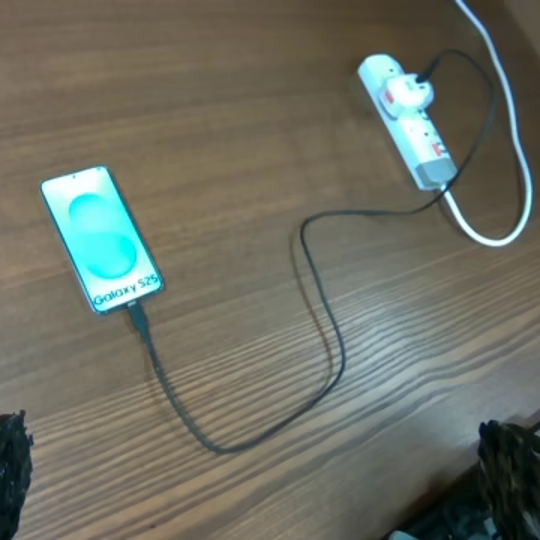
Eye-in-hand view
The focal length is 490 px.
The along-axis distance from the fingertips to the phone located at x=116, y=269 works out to 34.7 centimetres.
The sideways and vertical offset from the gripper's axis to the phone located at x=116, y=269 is 14.3 centimetres left and 13.0 centimetres down.
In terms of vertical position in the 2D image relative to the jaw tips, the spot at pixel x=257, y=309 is further up.
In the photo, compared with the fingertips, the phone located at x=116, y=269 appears higher.
